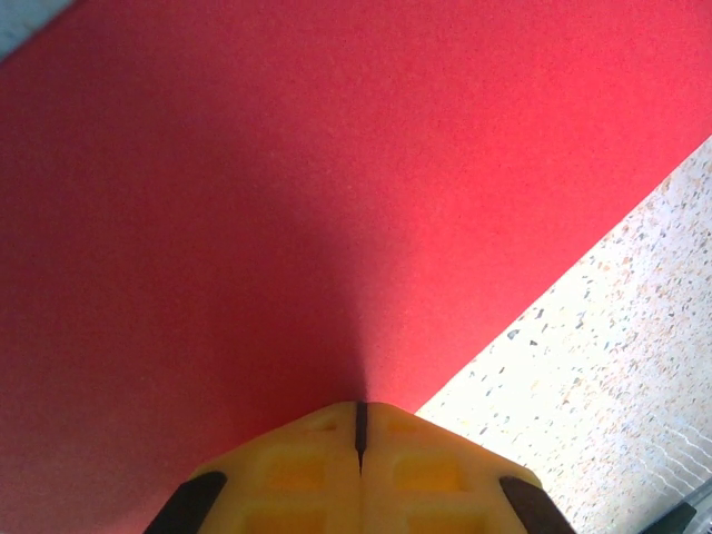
(1) How far away from the viewer does the surface at (375, 461) sit?
a. 0.066 m
b. 0.109 m
Solution: a
(2) Which is the closer of the two, the surface at (521, 245) or the surface at (702, 402)?
a. the surface at (702, 402)
b. the surface at (521, 245)
Solution: b
(3) camera distance: the surface at (191, 58) less than the surface at (585, 306)?
a. No
b. Yes
Solution: b
(4) From the surface at (375, 461), how far is the surface at (585, 306)?
a. 0.090 m
b. 0.037 m
c. 0.057 m
d. 0.142 m
Solution: a
(5) What's the depth to the surface at (701, 189)?
a. 0.068 m
b. 0.132 m
c. 0.035 m
d. 0.018 m
Solution: b
(6) Work out how far the surface at (572, 358) is from the camera's viewpoint.
a. 0.137 m
b. 0.093 m
Solution: a
